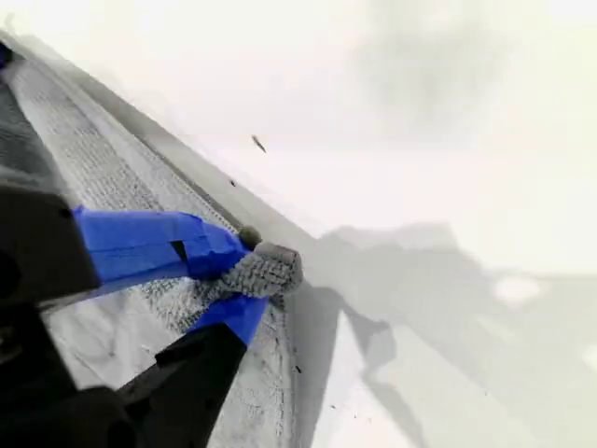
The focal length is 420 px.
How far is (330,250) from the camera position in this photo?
16.7 centimetres

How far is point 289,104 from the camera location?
0.534 ft

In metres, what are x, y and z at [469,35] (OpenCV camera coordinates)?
(0.051, -0.057, 0.128)

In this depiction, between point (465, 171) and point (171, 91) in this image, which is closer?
point (465, 171)

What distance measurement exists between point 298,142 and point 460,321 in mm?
88

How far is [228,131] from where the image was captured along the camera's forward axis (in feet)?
0.588

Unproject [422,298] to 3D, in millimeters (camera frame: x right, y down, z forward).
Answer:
(43, 27, 153)

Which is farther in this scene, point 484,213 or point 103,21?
point 103,21

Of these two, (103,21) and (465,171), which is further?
(103,21)

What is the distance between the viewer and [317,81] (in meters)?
0.156

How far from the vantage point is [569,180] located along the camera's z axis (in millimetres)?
123

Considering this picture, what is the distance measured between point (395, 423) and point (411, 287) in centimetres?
5.8

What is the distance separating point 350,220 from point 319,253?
0.063 feet

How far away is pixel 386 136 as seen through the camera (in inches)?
5.80

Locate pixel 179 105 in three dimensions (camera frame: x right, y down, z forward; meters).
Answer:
(-0.055, -0.053, 0.190)

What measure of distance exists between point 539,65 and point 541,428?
116mm

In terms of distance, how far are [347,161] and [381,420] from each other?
10.5 centimetres

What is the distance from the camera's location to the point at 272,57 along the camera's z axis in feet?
0.534

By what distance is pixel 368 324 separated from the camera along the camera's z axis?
0.166 metres

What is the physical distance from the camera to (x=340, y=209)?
0.161 meters

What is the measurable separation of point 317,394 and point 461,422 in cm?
5.9
